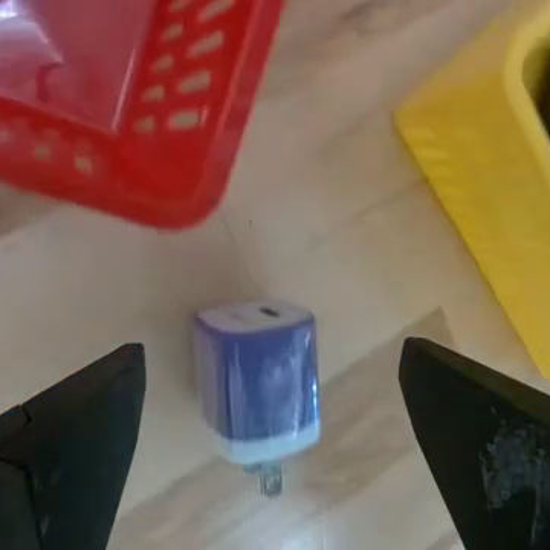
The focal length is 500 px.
- The small blue-and-white plug block at pixel (x=258, y=379) vs. the red tray at pixel (x=48, y=92): which is farther from the gripper fingertips?
= red tray
- is the yellow tray at pixel (x=537, y=229) left of your jaws? Return a boolean.
= false
- Based on this camera view, which vertical direction (down or up) increases the gripper's clearance from the yellow tray at pixel (x=537, y=229)?
= down
